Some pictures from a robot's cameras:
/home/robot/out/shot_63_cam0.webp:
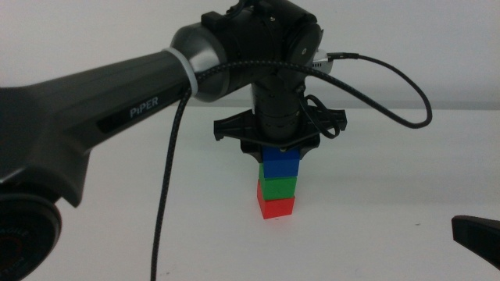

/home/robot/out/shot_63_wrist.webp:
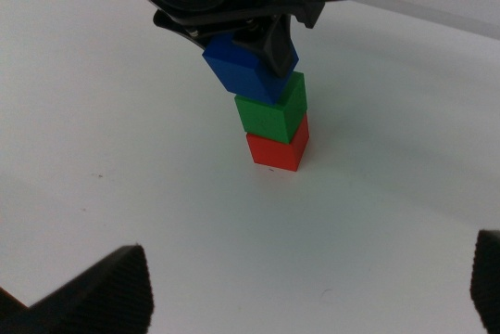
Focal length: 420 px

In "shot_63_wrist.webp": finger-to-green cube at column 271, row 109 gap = 277 mm
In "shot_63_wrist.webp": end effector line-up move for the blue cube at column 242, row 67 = 46 mm left, then 34 mm up
